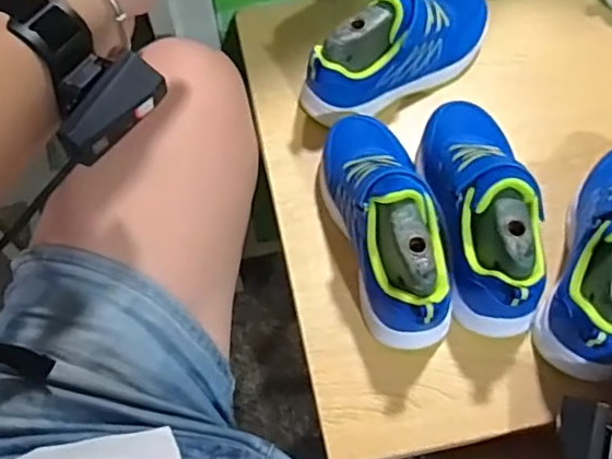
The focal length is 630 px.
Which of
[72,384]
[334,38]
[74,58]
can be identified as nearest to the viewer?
[74,58]

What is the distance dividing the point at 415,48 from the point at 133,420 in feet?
1.293

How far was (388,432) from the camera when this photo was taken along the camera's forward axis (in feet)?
1.552

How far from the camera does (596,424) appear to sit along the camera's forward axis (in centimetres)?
42.3

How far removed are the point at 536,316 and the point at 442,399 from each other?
0.100 m

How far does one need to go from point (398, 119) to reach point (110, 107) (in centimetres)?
31.8

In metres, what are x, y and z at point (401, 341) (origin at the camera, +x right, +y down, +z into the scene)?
(0.075, 0.088, 0.497)

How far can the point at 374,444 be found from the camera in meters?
0.470

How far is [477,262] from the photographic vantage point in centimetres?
46.6

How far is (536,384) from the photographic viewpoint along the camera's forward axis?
483 millimetres

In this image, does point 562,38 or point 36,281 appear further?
point 562,38

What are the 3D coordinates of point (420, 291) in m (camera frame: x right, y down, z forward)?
(0.079, 0.043, 0.435)

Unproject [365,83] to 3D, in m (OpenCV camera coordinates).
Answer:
(0.054, -0.131, 0.567)

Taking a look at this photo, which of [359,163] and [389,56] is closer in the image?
[359,163]

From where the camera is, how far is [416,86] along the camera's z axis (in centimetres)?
60.3

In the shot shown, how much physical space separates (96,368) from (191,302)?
0.324 ft

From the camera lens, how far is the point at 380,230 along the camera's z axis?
468mm

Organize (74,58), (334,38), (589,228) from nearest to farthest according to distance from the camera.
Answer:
1. (74,58)
2. (589,228)
3. (334,38)

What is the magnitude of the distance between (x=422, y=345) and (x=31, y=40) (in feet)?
1.136

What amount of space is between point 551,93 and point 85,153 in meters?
0.459

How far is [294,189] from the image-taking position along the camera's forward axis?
567 mm

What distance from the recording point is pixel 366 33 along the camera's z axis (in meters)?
0.543
